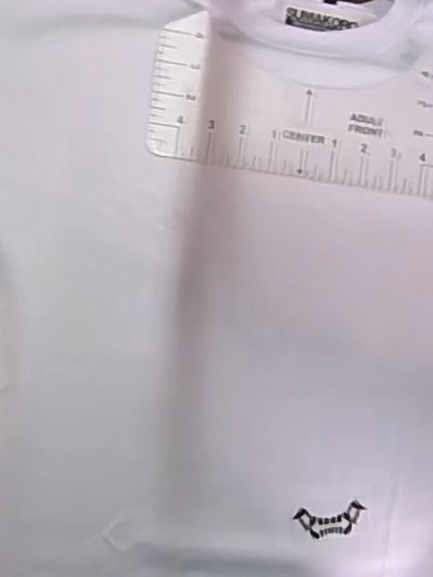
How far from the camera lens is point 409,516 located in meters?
0.452

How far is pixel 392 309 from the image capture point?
18.27 inches

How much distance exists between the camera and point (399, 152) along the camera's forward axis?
1.574 feet

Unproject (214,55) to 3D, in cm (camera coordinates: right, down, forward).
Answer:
(-0.2, -18.9, 47.4)

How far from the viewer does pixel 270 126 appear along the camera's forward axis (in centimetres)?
47.3

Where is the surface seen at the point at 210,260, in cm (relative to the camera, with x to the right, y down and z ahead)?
(-0.5, -2.2, 46.0)

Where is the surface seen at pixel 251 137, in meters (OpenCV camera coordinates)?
(0.028, -0.122, 0.472)

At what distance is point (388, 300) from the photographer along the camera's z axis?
0.465 meters

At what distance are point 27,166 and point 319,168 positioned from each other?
229 mm

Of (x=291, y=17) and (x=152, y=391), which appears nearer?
(x=152, y=391)

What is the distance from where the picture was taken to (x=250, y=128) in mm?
472

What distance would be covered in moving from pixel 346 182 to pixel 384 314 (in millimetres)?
113

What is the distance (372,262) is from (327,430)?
141 millimetres

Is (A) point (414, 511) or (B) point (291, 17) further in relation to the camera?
(B) point (291, 17)

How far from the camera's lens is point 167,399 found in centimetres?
45.2

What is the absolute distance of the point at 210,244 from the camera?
46.1 cm

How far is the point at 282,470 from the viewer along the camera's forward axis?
0.455 meters

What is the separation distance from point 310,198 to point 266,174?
40mm

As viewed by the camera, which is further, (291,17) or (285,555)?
(291,17)

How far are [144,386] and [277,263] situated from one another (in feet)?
0.467

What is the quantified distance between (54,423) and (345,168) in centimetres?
30.6
